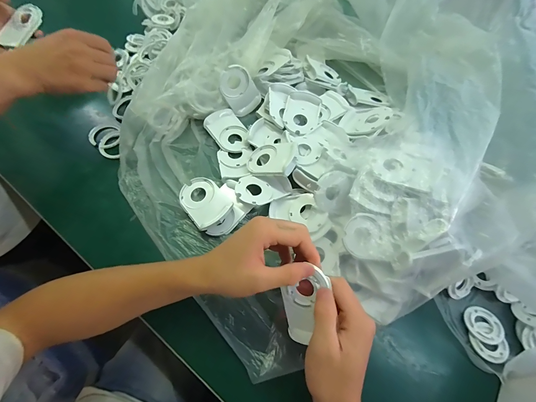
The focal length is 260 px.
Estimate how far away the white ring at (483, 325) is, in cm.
33.4
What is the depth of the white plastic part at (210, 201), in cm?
38.0
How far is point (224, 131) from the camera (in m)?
0.435
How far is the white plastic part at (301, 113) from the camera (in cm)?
43.8
